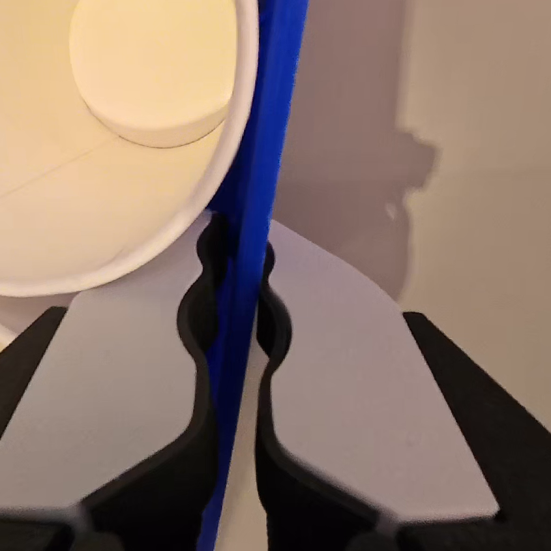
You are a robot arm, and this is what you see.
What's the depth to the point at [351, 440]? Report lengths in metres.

It's 0.07 metres away.

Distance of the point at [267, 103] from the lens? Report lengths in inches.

About 4 inches.

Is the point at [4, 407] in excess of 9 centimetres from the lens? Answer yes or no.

No

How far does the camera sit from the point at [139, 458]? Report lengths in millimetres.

The depth is 67 millimetres.

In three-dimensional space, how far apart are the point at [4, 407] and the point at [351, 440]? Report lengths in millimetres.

Roughly 49 millimetres in a straight line.

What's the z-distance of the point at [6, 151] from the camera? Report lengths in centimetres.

13 centimetres from the camera.

